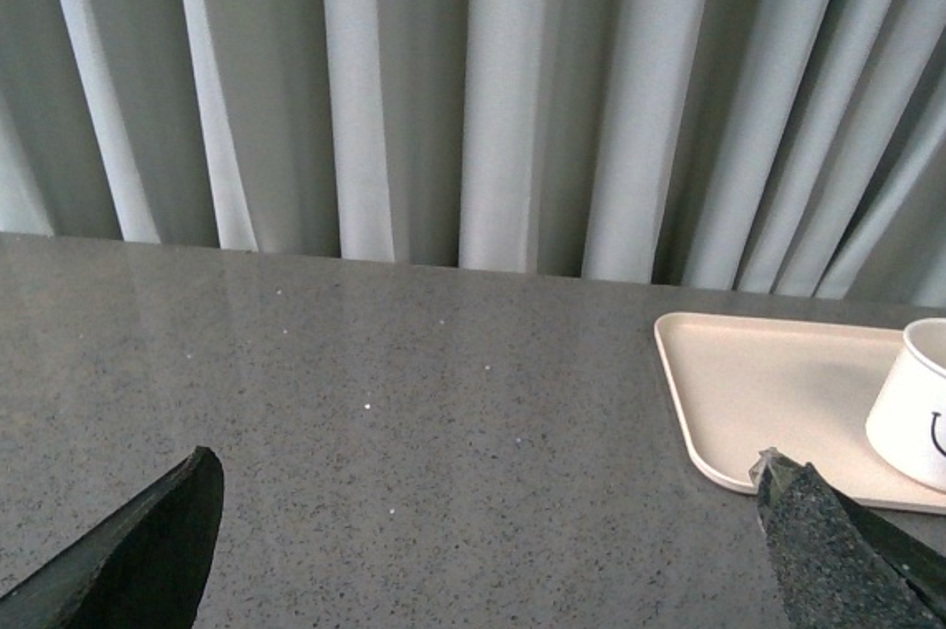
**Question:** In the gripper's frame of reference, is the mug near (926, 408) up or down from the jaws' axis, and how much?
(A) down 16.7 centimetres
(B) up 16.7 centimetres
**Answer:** (A)

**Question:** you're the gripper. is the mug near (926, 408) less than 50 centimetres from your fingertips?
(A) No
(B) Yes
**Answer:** (B)

